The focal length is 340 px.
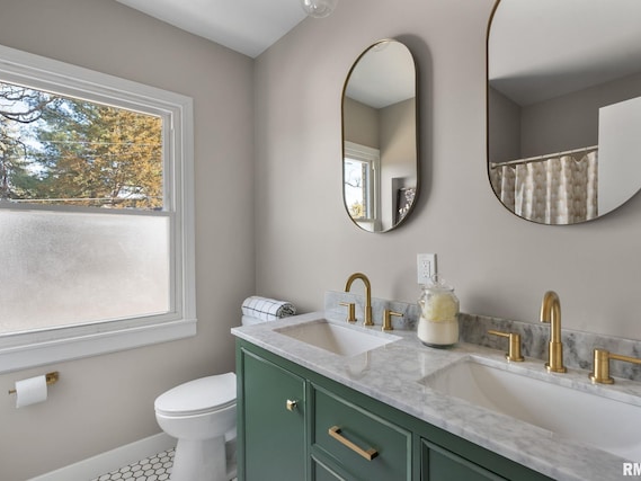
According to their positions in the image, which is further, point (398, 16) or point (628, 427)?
point (398, 16)

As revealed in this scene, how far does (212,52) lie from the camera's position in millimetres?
2130

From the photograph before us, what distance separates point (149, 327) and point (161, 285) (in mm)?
248

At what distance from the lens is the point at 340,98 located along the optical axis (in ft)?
5.61

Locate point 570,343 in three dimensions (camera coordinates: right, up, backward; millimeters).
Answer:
(719, -295, -973)

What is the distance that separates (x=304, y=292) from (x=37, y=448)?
1491mm

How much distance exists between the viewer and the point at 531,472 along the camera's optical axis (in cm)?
59

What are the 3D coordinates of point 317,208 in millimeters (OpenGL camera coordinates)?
(-20, 174, -1854)

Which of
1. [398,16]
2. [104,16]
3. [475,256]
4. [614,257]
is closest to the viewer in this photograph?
[614,257]

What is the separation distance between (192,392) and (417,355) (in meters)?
1.24

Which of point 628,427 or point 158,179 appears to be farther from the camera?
point 158,179

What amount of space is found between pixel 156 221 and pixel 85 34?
3.32ft

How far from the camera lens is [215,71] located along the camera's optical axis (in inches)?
84.7

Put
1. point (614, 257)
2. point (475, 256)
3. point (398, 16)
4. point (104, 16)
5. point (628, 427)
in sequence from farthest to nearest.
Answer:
1. point (104, 16)
2. point (398, 16)
3. point (475, 256)
4. point (614, 257)
5. point (628, 427)

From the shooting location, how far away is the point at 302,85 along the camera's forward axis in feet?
6.33

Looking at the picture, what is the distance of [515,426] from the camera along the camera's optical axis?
665 millimetres

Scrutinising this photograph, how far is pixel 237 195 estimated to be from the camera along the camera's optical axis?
7.37ft

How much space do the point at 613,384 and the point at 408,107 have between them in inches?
44.3

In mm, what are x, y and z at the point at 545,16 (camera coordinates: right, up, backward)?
(694, 691, -1041)

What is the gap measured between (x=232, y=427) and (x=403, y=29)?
200cm

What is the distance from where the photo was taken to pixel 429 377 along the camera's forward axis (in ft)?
3.00

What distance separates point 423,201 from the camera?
137cm

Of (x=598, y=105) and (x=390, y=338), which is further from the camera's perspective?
(x=390, y=338)
